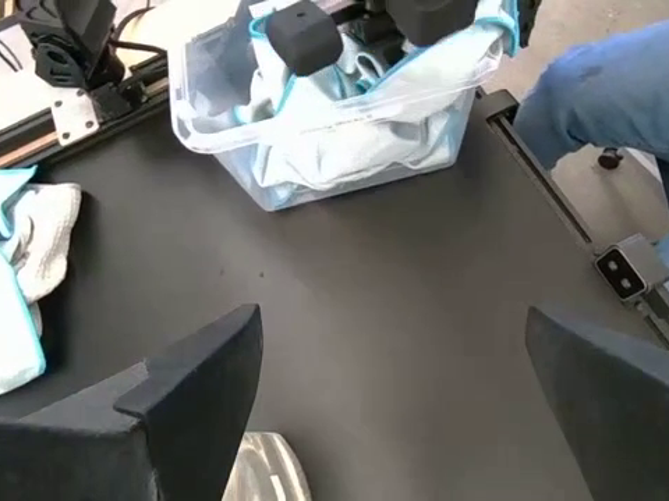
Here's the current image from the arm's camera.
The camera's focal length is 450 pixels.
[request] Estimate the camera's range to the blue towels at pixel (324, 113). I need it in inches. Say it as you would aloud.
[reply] Fourteen inches.
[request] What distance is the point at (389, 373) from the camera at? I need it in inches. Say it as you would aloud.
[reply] Sixteen inches.
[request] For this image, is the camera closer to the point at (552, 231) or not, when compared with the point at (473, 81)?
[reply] No.
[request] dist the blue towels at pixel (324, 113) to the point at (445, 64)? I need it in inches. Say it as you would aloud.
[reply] Four inches.
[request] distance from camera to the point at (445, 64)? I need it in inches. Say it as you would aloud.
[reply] Thirteen inches.
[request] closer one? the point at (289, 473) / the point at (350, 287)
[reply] The point at (289, 473).
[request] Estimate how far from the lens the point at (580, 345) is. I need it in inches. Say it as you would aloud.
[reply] Three inches.
